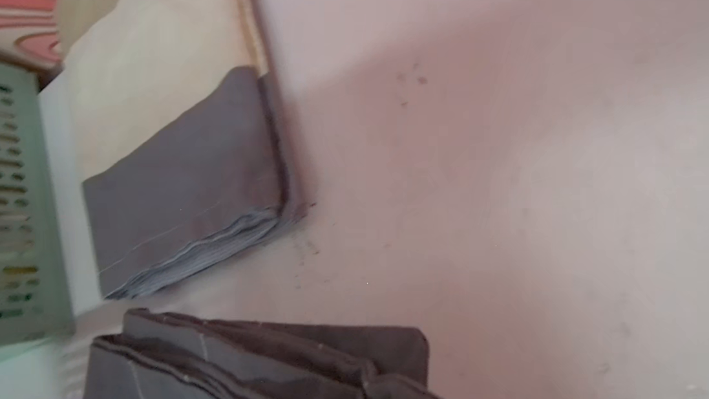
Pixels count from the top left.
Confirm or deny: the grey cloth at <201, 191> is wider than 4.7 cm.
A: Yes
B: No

A

